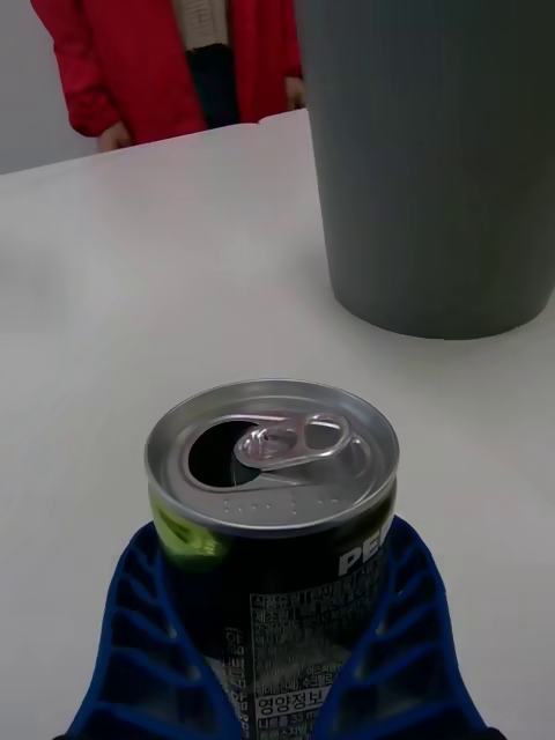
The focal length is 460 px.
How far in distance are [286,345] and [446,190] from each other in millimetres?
130

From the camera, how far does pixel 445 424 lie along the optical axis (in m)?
0.234

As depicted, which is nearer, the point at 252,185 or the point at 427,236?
the point at 427,236

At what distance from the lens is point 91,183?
61.1cm

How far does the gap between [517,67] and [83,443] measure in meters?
0.264

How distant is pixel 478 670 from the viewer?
0.493 feet

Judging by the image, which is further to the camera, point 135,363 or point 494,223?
point 135,363

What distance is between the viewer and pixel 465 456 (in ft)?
0.715

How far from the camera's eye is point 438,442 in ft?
0.740

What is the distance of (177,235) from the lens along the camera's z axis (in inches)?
17.83

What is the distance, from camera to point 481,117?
197 mm

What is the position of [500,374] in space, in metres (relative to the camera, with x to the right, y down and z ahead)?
(0.130, 0.000, 0.259)

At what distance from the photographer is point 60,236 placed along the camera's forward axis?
470 mm

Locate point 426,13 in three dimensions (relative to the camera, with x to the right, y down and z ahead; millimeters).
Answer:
(61, -142, 177)

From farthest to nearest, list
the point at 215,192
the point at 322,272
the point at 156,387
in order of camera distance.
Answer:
the point at 215,192
the point at 322,272
the point at 156,387

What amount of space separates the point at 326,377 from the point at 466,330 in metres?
0.093

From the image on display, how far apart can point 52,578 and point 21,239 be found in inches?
15.82
